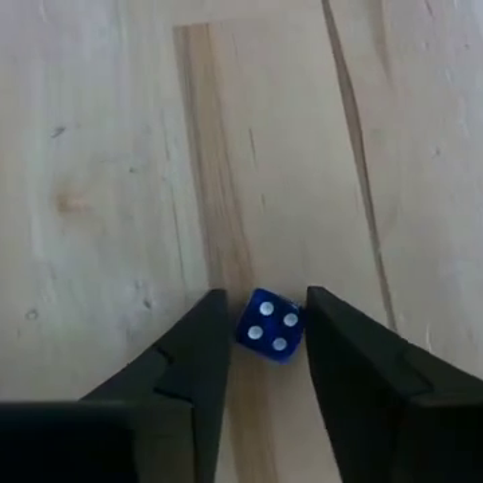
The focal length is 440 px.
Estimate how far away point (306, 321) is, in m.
0.10
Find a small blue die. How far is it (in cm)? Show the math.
Location: (270, 329)
Opposite edges: (243, 311), (300, 339)
Apparent size = sqrt((300 - 243)**2 + (339 - 311)**2) = 64 px
True size ~ 1.4 cm
Depth = focal length * true size / apparent size = 440 * 1.4 / 64 = 9.6 cm
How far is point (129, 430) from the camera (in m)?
0.04
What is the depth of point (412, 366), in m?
0.07
